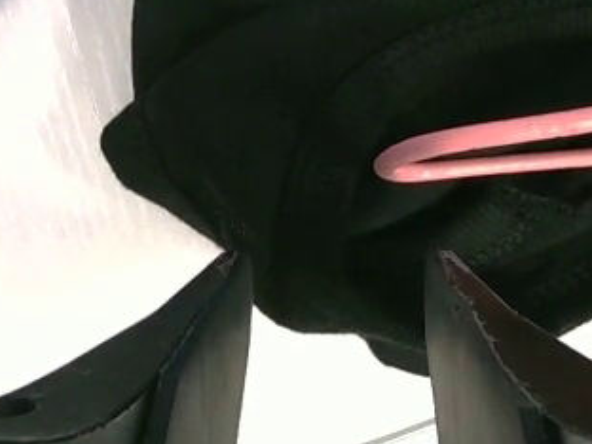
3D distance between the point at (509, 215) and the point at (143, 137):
76 mm
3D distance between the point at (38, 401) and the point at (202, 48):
83 mm
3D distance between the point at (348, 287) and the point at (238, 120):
40 mm
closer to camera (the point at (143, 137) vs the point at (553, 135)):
the point at (553, 135)
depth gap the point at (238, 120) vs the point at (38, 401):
61 mm
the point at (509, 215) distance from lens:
151 mm
